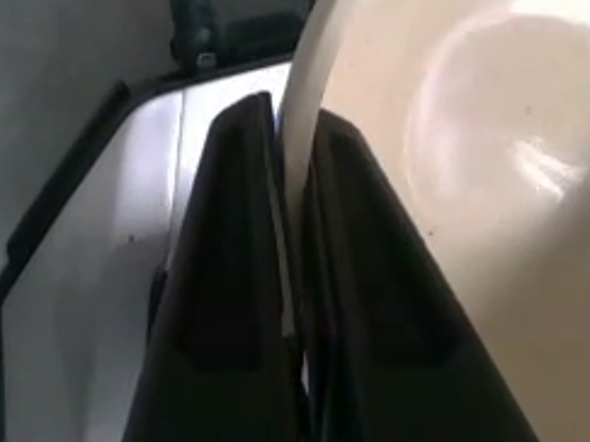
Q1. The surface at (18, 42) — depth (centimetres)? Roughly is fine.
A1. 60 centimetres or so.

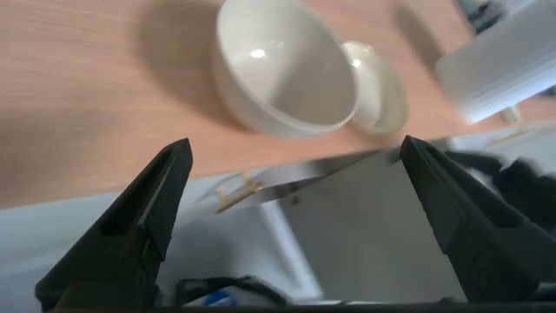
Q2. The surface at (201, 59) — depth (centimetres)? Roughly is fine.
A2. 25 centimetres or so.

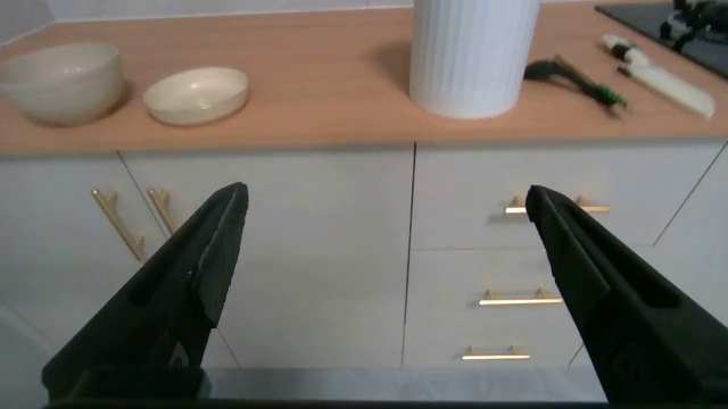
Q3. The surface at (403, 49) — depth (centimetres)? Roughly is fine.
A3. 66 centimetres or so.

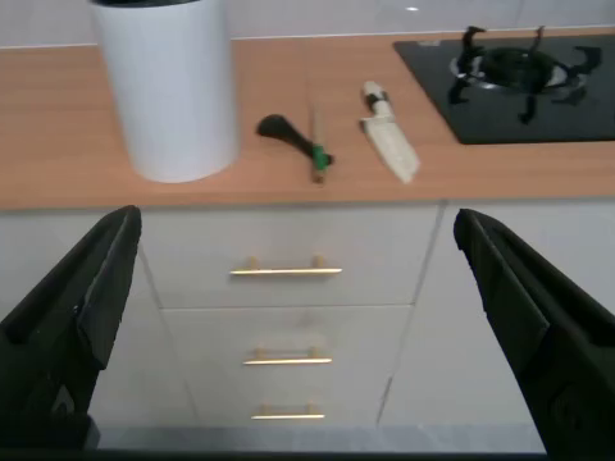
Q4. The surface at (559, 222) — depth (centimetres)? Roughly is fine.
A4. 56 centimetres or so.

